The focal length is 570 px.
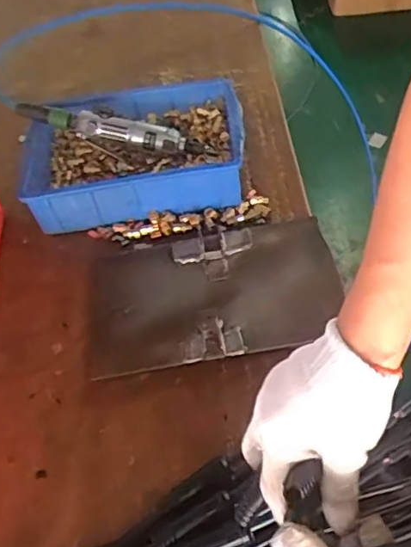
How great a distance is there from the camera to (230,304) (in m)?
0.675

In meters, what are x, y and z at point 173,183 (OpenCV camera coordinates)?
(-0.041, -0.115, 0.728)

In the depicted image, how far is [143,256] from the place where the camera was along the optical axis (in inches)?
29.09

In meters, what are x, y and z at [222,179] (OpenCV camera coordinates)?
(0.022, -0.121, 0.727)

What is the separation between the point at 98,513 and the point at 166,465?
0.249 feet

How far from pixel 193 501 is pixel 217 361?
15.8cm

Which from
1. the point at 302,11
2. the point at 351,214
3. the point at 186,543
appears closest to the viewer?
the point at 186,543

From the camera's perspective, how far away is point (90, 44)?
1.025 m

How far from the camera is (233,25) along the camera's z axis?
1.080 meters

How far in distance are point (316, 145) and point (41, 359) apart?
5.279 feet

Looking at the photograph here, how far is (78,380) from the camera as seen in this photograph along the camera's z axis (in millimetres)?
659

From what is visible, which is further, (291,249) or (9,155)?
(9,155)

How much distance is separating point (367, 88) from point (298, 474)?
193.6 centimetres

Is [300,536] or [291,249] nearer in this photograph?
[300,536]

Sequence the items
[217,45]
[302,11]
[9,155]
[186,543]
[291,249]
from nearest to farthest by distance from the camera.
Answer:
1. [186,543]
2. [291,249]
3. [9,155]
4. [217,45]
5. [302,11]

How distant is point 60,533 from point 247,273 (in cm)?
33.3

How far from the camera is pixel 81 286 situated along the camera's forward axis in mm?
734

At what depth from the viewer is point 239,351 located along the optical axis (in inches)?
25.05

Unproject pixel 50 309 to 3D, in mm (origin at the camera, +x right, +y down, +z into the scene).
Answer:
(-192, 43, 729)

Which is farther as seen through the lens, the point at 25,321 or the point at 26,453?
the point at 25,321

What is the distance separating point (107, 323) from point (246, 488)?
26.5cm

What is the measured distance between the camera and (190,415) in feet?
2.030

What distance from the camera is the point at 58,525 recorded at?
57.6 cm
